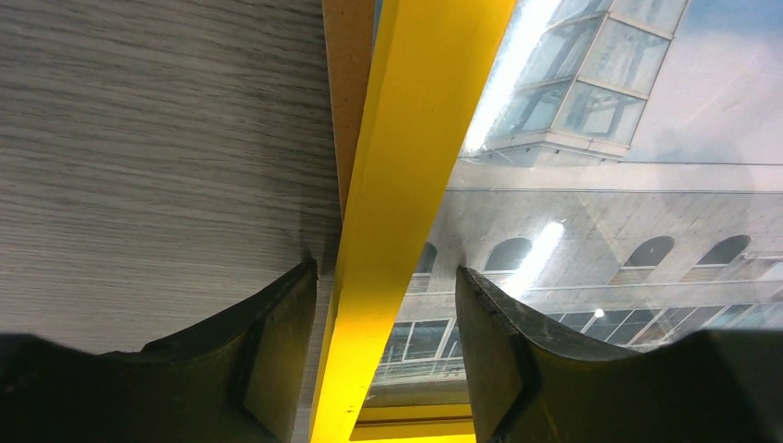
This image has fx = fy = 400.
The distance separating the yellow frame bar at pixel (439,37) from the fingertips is 93 mm.
